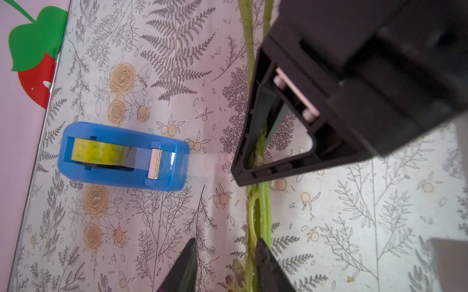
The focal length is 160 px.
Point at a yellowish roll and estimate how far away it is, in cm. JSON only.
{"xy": [93, 152], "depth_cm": 14.0}
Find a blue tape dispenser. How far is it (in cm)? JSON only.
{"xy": [108, 155], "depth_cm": 14.4}
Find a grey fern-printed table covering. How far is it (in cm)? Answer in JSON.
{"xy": [151, 73], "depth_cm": 19.5}
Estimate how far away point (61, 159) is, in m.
0.155
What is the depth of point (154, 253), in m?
0.177
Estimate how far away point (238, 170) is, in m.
0.127
